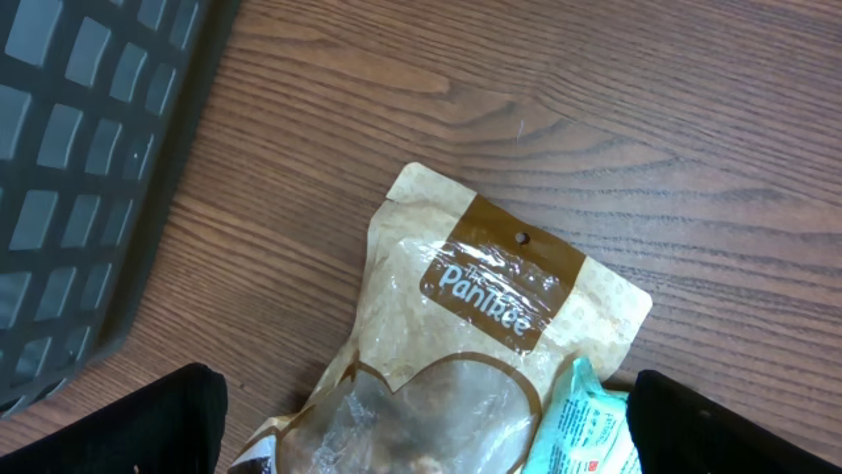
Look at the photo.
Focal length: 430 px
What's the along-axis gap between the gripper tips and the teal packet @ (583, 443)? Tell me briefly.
7.0cm forward.
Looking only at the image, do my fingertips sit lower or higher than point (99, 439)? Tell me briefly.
In the image, the fingertips appear higher than point (99, 439).
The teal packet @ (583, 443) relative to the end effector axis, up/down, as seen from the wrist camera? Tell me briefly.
Looks like 10.7cm down.
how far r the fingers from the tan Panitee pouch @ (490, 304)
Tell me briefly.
Looks like 13.2cm.
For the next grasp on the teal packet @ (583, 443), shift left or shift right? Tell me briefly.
My answer: right.
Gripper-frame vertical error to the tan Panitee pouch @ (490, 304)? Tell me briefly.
You'd move 5.7cm down.
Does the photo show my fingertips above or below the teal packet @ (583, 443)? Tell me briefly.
The fingertips appear above the teal packet @ (583, 443) in the photo.
